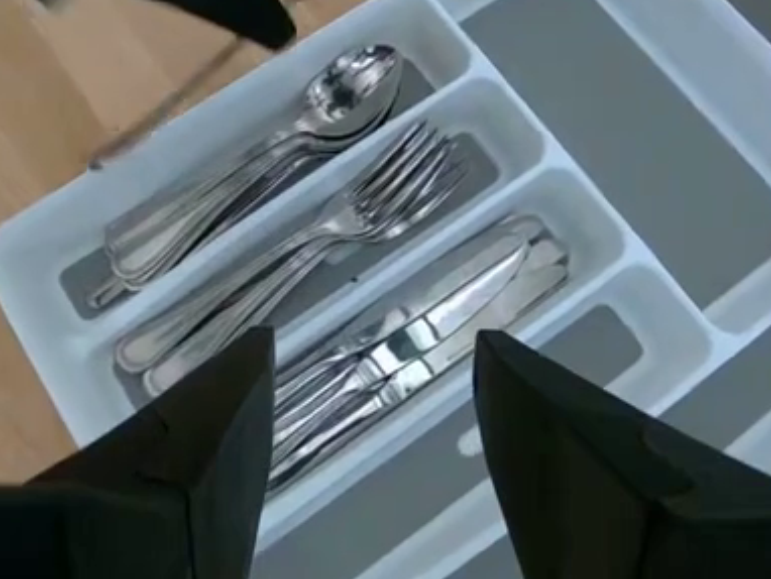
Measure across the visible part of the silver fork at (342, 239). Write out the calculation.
Physical size ≈ 19.4 cm
Edge pixels: (144, 378), (457, 160)
Apparent size = √((457 − 144)² + (378 − 160)²) = 381 px
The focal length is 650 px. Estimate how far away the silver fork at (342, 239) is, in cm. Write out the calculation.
Depth = focal length × physical size / apparent size = 650 × 19.4 / 381 = 33.1 cm
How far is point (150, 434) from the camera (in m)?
0.067
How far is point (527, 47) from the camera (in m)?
0.382
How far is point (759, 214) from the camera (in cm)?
35.3
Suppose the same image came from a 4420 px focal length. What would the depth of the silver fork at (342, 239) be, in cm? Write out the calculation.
Depth = focal length × physical size / apparent size = 4420 × 19.4 / 381 = 225.1 cm
